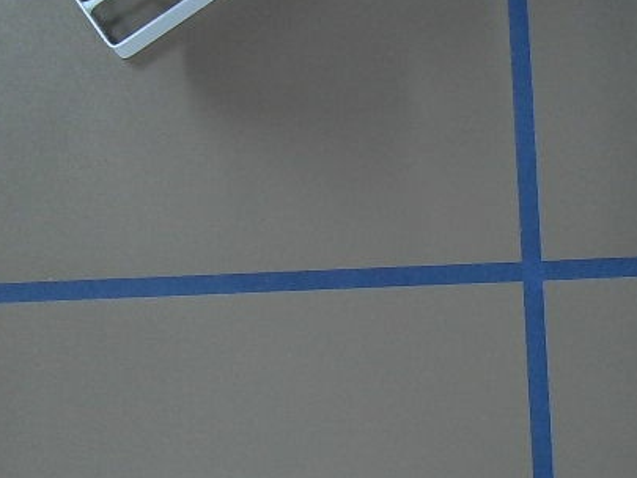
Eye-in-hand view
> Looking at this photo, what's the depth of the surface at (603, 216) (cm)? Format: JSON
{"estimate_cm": 35.5}
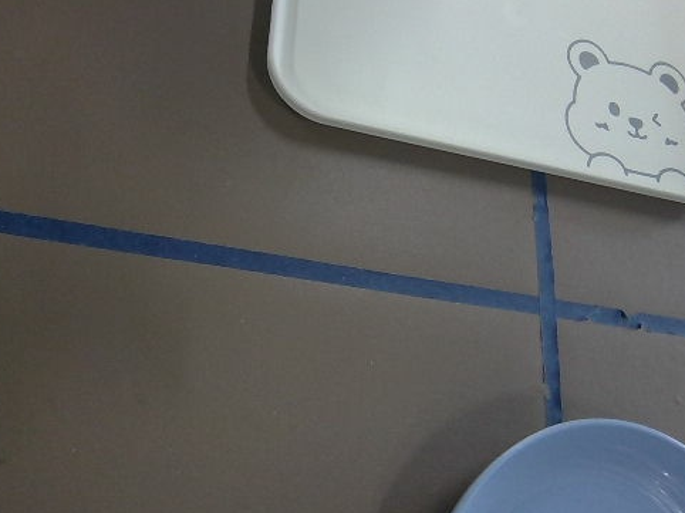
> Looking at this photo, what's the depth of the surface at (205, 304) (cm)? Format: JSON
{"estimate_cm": 28.9}
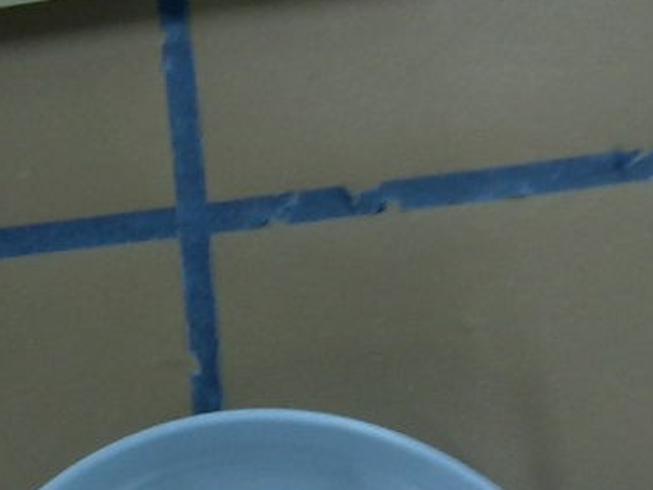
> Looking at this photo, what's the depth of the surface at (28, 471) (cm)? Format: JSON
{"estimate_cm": 23.8}
